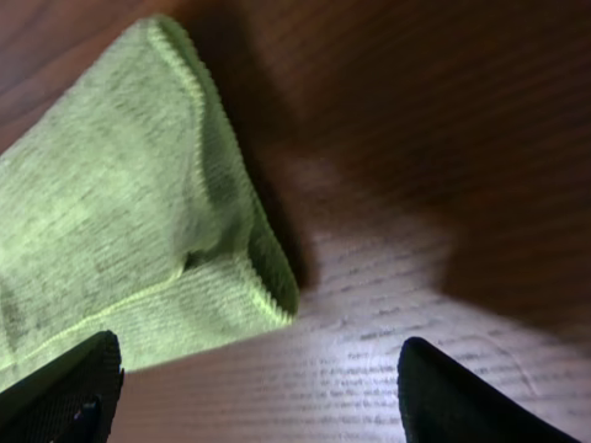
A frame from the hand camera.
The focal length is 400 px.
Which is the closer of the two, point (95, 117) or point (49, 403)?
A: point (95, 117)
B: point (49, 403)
B
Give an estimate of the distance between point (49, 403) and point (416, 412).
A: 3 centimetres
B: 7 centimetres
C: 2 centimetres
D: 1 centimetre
B
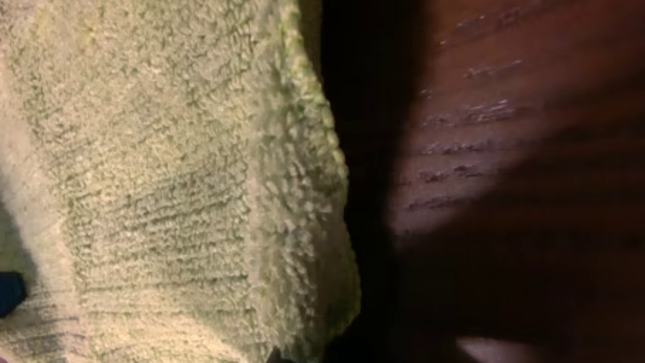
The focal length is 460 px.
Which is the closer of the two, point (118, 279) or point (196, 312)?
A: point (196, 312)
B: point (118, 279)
A
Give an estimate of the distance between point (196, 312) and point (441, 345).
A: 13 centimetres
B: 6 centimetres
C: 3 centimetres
B
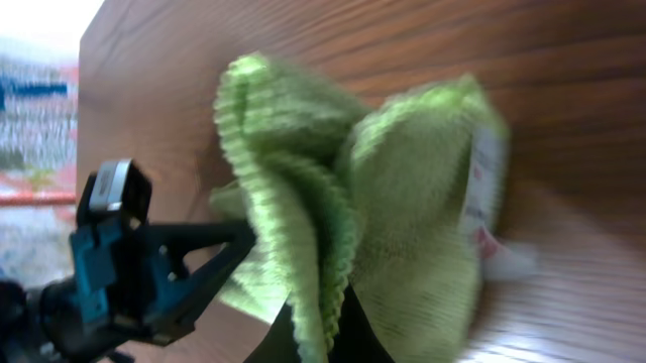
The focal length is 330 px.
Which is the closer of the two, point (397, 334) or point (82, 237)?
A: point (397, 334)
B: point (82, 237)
A
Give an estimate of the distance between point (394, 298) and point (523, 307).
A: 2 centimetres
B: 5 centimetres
B
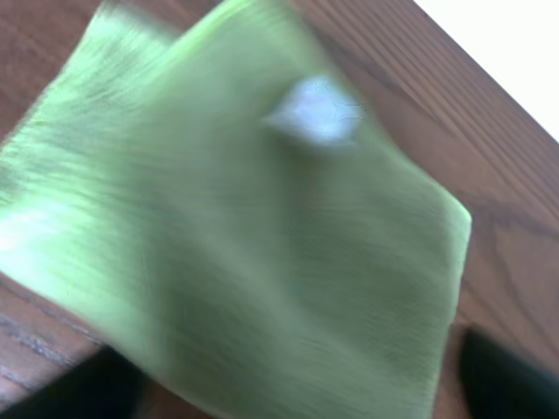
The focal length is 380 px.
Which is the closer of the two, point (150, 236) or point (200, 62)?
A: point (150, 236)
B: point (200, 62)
A
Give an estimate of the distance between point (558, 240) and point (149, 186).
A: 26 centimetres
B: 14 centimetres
A
